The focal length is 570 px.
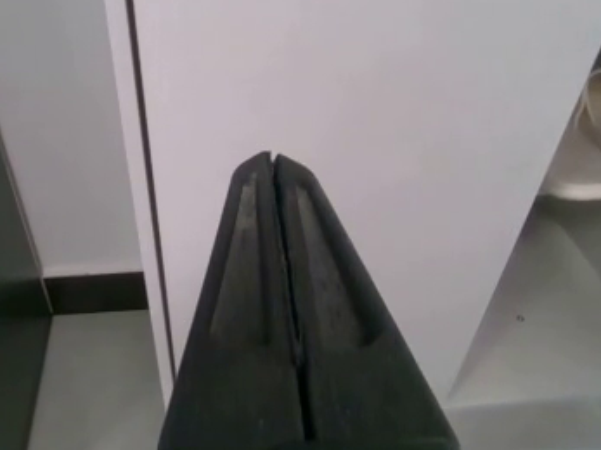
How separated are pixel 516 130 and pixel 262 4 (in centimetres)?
16.9

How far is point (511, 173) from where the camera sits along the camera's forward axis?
0.36 m

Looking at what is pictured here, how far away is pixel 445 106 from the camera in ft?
1.05

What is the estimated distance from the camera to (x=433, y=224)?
380 mm

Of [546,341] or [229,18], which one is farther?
[546,341]

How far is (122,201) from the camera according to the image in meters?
0.64

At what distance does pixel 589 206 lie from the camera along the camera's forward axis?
67.7cm

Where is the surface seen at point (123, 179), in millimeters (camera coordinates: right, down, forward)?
(-198, -51, 619)

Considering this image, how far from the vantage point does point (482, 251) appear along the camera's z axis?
407mm

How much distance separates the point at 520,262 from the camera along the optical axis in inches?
26.76

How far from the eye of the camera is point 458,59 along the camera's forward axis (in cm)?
30.1

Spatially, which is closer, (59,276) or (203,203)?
(203,203)

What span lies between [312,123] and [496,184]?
0.424 ft

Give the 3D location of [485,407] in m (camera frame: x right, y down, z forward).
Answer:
(0.168, 0.169, 0.566)

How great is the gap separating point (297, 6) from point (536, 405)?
0.47 m

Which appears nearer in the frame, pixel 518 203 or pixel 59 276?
pixel 518 203

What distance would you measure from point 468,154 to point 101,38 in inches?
13.86

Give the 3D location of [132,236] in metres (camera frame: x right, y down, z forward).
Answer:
(-0.205, 0.014, 0.677)

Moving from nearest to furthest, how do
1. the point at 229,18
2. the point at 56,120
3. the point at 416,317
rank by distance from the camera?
the point at 229,18 → the point at 416,317 → the point at 56,120

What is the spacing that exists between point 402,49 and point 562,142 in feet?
0.84

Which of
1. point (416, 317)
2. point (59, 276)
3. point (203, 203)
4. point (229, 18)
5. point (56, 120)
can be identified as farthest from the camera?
point (59, 276)

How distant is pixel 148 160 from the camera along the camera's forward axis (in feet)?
0.98

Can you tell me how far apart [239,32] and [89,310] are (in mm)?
577
